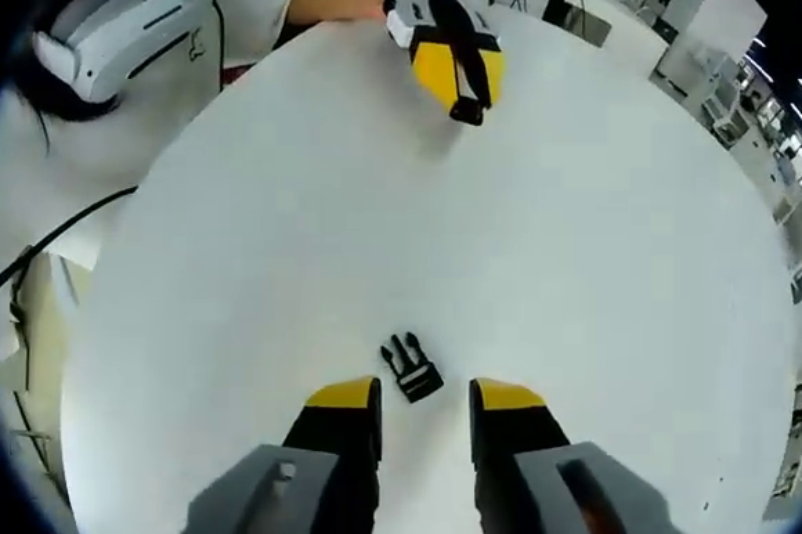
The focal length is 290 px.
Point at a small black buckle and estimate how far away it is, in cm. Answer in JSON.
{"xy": [419, 379], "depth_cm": 13.4}
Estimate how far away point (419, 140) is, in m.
0.199
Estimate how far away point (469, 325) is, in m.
0.150
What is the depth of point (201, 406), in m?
0.108
